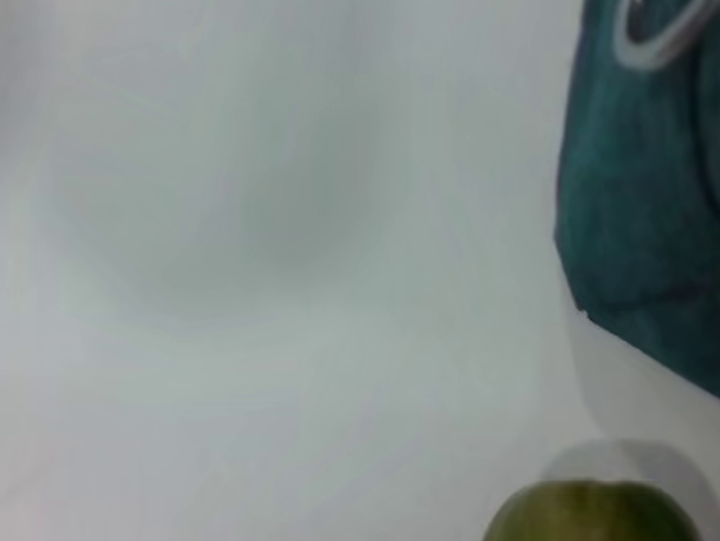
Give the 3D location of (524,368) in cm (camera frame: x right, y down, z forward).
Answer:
(3.4, 2.0, 23.6)

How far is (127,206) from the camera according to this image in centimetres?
23.7

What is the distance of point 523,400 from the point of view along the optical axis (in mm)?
235

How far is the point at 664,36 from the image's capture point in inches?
5.40

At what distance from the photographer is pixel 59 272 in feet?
0.772

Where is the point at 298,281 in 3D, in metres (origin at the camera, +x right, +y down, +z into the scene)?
(-0.013, 0.002, 0.237)

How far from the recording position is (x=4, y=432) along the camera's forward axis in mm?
231

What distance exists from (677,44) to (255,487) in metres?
0.133

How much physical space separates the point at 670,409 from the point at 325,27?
107 millimetres

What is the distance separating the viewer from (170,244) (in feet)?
0.776

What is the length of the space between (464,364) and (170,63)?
8.9 centimetres

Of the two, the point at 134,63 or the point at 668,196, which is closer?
the point at 668,196

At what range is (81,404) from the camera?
23.2 cm

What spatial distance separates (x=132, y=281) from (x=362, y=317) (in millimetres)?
48

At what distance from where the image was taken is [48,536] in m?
0.229

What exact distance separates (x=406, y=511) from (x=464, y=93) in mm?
88

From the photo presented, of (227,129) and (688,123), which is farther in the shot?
(227,129)

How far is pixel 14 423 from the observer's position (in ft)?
0.759

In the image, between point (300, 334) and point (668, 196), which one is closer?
point (668, 196)

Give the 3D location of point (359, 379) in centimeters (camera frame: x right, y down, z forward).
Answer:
(0.0, 2.3, 23.5)

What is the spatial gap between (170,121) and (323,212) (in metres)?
0.038
